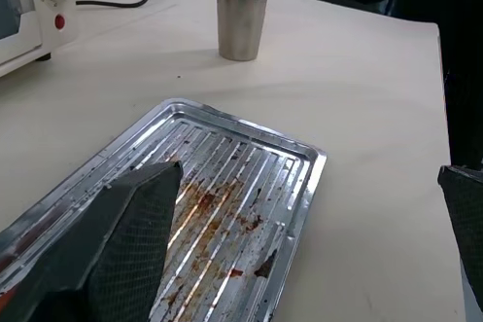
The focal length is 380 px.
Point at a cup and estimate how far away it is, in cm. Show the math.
Location: (240, 15)
Edges: (218, 17), (263, 17)
Size in pixels = 263 - 218 = 45 px
Actual size: about 5.2 cm
Depth = focal length * actual size / size in pixels = 380 * 5.2 / 45 = 43.9 cm
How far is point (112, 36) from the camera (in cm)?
47.7
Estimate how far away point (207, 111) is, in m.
0.32
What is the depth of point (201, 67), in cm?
43.4
